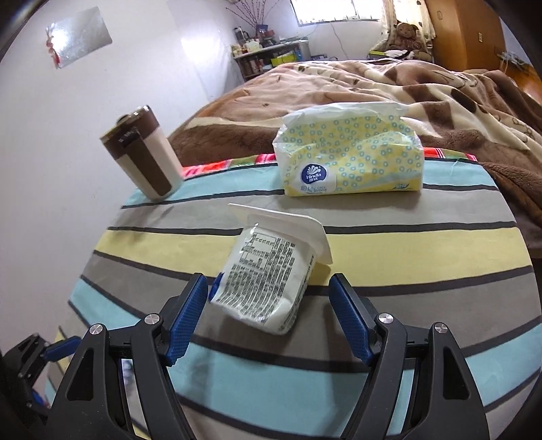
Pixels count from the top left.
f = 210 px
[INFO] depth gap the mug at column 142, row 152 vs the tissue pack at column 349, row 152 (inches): 1.1
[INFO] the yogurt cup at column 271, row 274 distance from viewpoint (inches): 4.2
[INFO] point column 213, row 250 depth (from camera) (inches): 7.4
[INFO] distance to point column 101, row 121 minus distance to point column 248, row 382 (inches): 25.5
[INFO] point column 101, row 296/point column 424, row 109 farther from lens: point column 424, row 109
